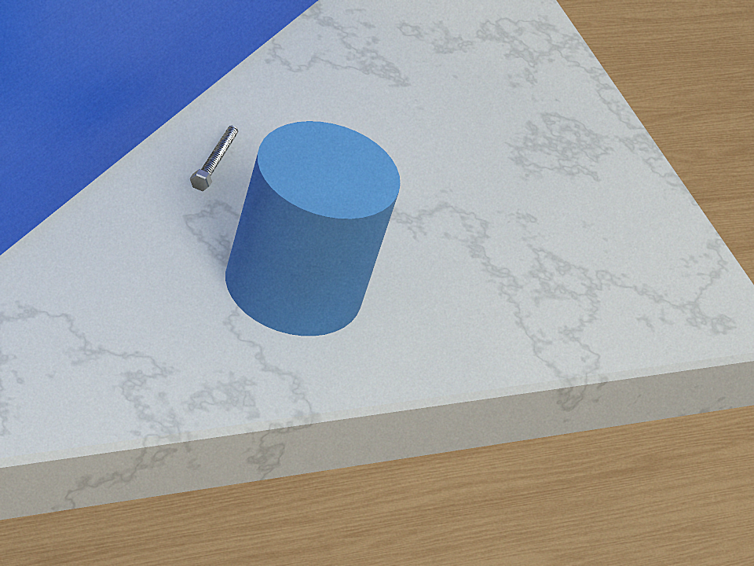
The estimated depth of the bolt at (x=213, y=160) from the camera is 76.2 centimetres.
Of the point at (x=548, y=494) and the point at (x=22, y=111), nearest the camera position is the point at (x=22, y=111).
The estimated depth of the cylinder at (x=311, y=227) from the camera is 68.6 centimetres.
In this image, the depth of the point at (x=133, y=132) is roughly 75.3 centimetres.
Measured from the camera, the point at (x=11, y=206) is 69.5 centimetres away.
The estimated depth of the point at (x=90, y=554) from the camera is 148.2 centimetres.
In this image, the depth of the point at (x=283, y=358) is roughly 70.8 centimetres.
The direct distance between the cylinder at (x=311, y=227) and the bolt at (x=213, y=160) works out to 8.7 centimetres.
